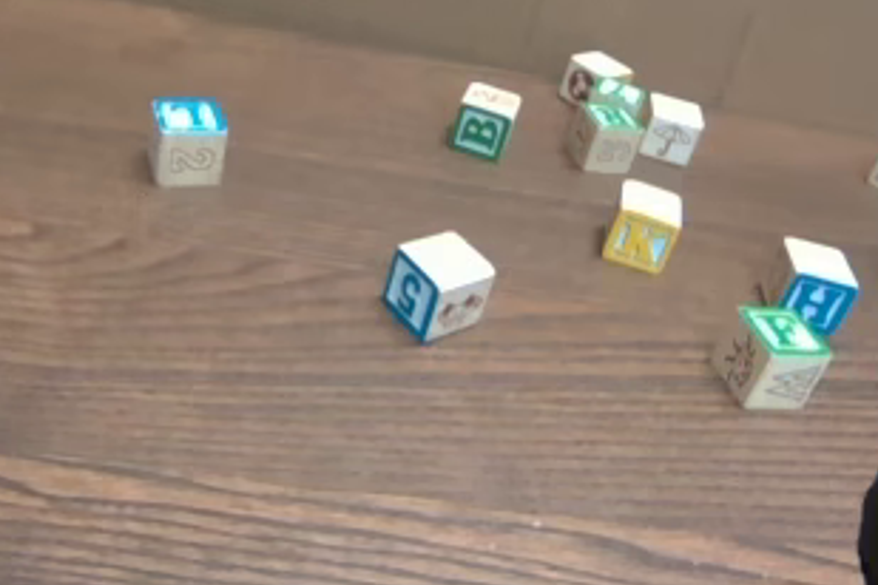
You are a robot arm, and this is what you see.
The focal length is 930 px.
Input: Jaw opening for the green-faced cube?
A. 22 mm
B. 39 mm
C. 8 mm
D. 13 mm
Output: B
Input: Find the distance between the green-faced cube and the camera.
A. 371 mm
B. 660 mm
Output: A
